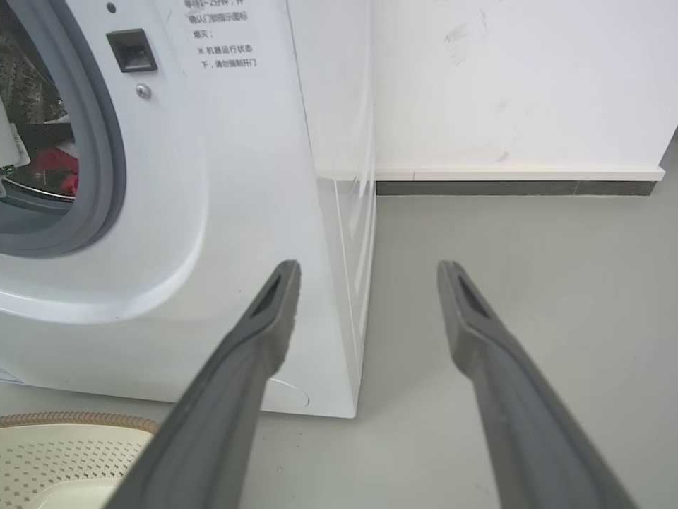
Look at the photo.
<question>Along the viewing direction, how far away is the spot at pixel (505, 129), in m? Roughly is fine.</question>
<answer>0.75</answer>
<question>For my depth test, please say which of the spot at pixel (40, 303) and the spot at pixel (149, 134) is the farther object.</question>
<answer>spot at pixel (40, 303)</answer>
<question>Which is nearer to us in this shot, the spot at pixel (90, 200) or the spot at pixel (496, 191)?</question>
<answer>spot at pixel (90, 200)</answer>
<question>What's the distance from my viewpoint to the spot at pixel (322, 100), in m? Roughly is fine.</question>
<answer>0.23</answer>
<question>What is the distance between the camera and the spot at pixel (421, 43), in m? Roughly is fine.</question>
<answer>0.67</answer>
